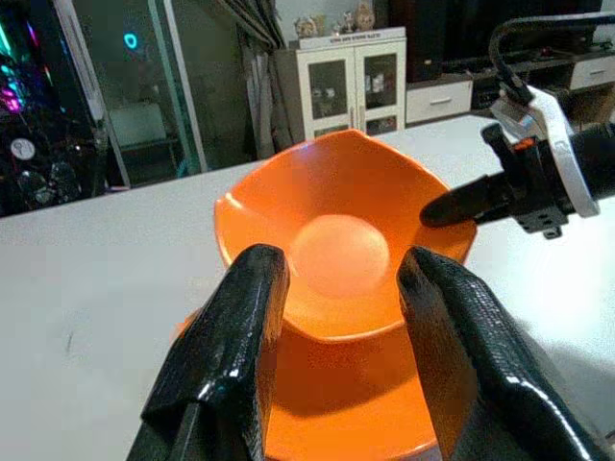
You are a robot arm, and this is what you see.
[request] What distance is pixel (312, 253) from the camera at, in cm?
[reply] Roughly 34.2 cm from the viewpoint.
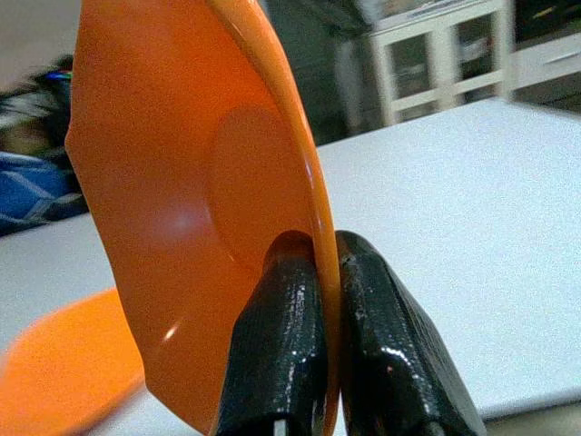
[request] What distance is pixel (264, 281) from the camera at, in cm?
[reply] Roughly 6.9 cm from the viewpoint.
